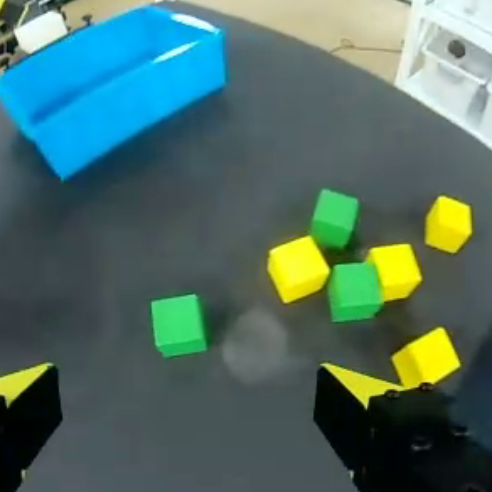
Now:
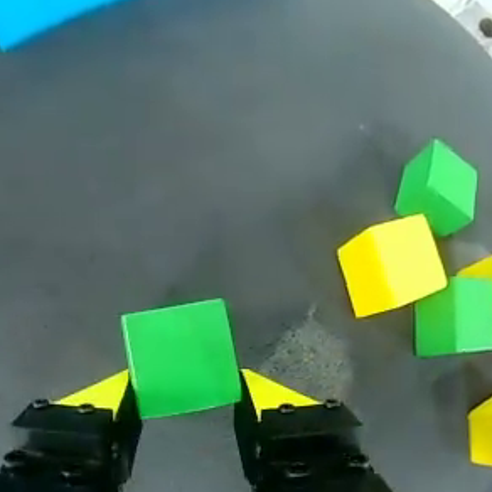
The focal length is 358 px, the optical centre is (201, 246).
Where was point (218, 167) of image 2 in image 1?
[197, 237]
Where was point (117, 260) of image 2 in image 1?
[149, 292]
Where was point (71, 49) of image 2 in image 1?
[107, 179]
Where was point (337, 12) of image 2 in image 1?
[272, 112]
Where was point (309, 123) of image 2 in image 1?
[250, 200]
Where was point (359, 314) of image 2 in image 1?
[286, 301]
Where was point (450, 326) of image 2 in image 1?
[338, 295]
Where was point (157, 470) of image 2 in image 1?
[177, 400]
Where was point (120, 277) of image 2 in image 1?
[151, 300]
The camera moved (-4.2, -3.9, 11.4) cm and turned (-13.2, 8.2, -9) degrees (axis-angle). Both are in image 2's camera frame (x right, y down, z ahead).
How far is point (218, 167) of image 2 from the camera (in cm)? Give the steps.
Match in image 1: (197, 237)
Lens distortion: small
Without the rotation = (197, 237) rotated by (13.2, -8.2, 9) degrees = (153, 147)
Shift in x = 153 − 218 = -65 px
Pixels from centre = 153 − 201 = -48 px
Depth = (focal length × move right − pixels from centre × move ahead) ÷ shift = (358 × (-4.2) − (-48) × 11.4) ÷ (-65) = (-1503.6 − (-547.2)) ÷ (-65) = -956.4 ÷ (-65) = 14.7 cm
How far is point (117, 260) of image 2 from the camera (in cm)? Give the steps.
Match in image 1: (149, 292)
Lens distortion: small
Without the rotation = (149, 292) rotated by (13.2, -8.2, 9) degrees = (95, 196)
Shift in y = 196 − 260 = -64 px
Pixels from centre = 196 − 246 = -50 px
Depth = (focal length × move down − pixels from centre × move ahead) ÷ shift = (358 × (-3.9) − (-50) × 11.4) ÷ (-64) = (-1396.2 − (-570)) ÷ (-64) = -826.2 ÷ (-64) = 12.9 cm
